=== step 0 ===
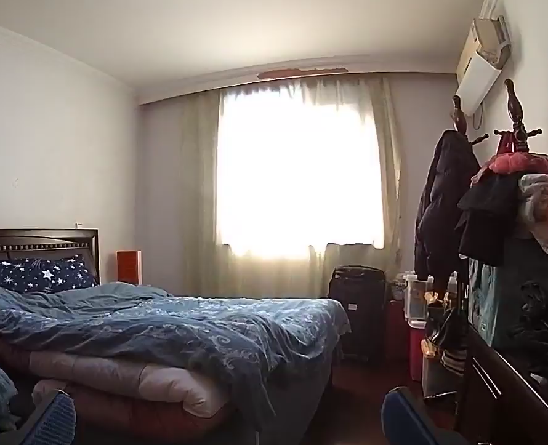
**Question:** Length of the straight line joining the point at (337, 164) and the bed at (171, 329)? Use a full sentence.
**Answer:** Measured point to point, the point at (337, 164) and the bed at (171, 329) are 2.75 metres apart.

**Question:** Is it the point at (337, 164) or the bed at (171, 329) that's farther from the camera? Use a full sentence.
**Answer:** Checking the point at (337, 164) against the bed at (171, 329), the farther from the camera turns out to be the point at (337, 164).

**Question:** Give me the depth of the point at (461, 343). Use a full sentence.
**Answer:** Relative to the camera, the point at (461, 343) sits at a depth of 1.66 metres.

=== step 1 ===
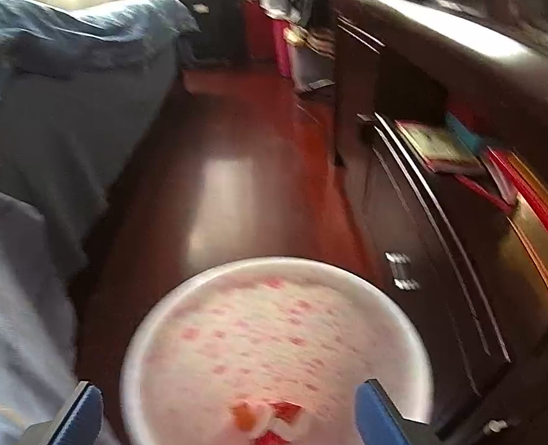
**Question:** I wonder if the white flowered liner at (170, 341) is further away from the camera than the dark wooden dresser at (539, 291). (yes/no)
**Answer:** no

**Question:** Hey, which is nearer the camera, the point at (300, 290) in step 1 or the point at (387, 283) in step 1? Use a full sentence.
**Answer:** Comparing the point at (300, 290) in step 1 with the point at (387, 283) in step 1, the nearer to the camera is the point at (300, 290) in step 1.

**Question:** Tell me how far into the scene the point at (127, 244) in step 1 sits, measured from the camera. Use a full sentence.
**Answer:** The estimated depth of the point at (127, 244) in step 1 from the camera is 1.01 metres.

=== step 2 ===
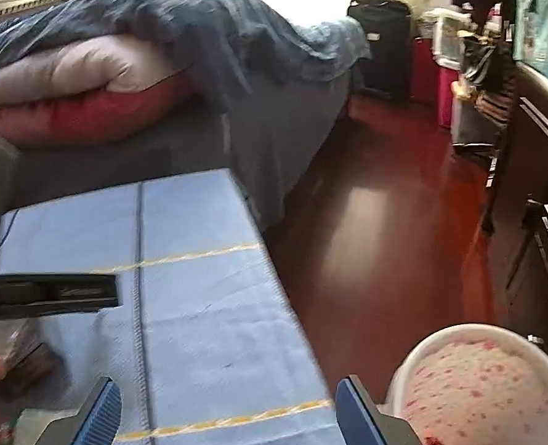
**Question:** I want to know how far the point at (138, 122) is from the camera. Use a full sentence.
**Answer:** From the look of it, the point at (138, 122) is 0.50 metres from the camera.

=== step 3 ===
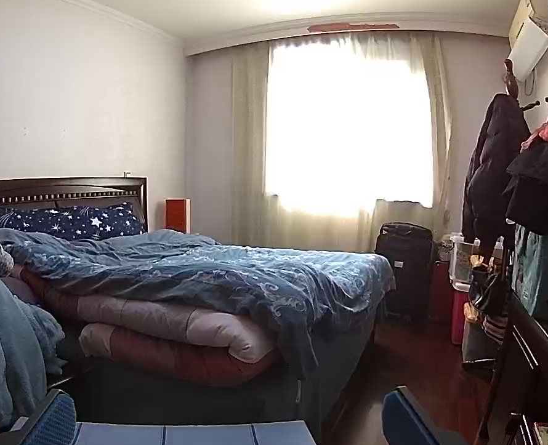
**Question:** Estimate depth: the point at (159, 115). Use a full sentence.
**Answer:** The point at (159, 115) appears at a camera distance of 3.43 metres.

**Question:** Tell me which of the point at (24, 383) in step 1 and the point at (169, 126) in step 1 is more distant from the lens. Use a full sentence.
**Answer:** Between the point at (169, 126) in step 1 and the point at (24, 383) in step 1, the one that lies farther from the camera is the point at (169, 126) in step 1.

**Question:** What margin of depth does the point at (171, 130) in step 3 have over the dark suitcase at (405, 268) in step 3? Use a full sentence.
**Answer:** Relative to the dark suitcase at (405, 268) in step 3, the point at (171, 130) in step 3 is further back by 0.84 metres.

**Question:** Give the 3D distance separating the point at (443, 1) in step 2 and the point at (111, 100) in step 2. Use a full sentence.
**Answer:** The distance separating the point at (443, 1) in step 2 and the point at (111, 100) in step 2 is roughly 2.77 metres.

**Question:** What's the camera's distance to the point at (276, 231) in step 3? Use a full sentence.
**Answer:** The distance between the lens and the point at (276, 231) in step 3 is 3.52 metres.

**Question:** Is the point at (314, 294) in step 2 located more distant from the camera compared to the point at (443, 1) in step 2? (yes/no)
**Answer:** no

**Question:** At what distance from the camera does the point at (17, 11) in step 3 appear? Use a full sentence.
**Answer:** Relative to the camera, the point at (17, 11) in step 3 sits at a depth of 1.87 metres.

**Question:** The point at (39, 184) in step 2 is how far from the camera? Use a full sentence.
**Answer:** The camera is separated from the point at (39, 184) in step 2 by 0.60 metres.

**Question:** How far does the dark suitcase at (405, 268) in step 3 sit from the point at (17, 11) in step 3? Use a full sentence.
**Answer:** The distance of the point at (17, 11) in step 3 from the dark suitcase at (405, 268) in step 3 is about 3.43 metres.

